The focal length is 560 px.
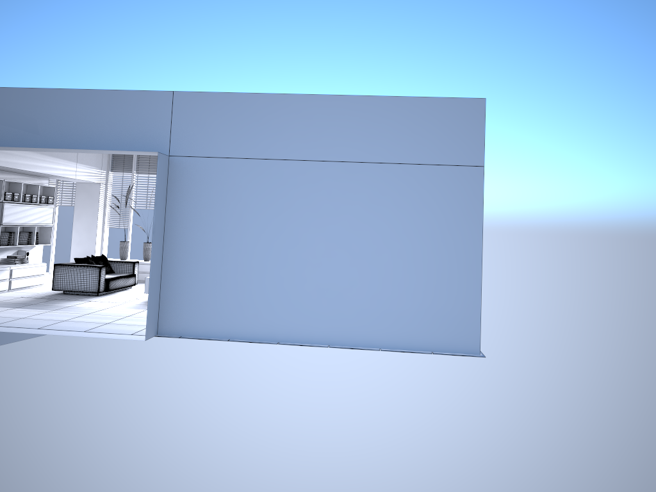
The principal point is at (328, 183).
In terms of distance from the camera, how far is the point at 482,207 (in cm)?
674

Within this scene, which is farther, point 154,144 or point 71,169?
point 71,169

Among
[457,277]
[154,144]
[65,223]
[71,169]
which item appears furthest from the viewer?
[65,223]

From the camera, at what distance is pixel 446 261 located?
6.72 meters

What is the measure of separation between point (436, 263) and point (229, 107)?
3193mm

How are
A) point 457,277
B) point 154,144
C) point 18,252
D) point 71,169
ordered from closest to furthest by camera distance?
point 457,277, point 154,144, point 18,252, point 71,169

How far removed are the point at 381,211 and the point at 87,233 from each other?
905 cm

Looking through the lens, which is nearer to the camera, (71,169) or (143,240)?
(71,169)

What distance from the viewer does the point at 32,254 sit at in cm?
1180

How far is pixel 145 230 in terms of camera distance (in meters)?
25.2

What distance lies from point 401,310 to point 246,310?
188cm

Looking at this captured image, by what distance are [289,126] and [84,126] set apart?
2652 mm

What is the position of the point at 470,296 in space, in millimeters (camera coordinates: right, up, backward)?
(1683, -1342, -6665)

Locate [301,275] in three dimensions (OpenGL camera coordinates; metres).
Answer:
(-0.32, -1.12, -6.86)

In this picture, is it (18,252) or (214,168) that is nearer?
(214,168)

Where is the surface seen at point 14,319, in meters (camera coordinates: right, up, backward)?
(-4.17, -1.82, -7.52)

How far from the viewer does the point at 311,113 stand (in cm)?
701

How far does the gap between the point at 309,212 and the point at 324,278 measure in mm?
828

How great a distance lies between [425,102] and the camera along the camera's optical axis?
6903 mm

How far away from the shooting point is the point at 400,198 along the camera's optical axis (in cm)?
683

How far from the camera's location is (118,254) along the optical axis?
2336 cm

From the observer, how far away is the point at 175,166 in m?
7.11

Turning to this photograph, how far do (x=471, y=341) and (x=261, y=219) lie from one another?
289 centimetres
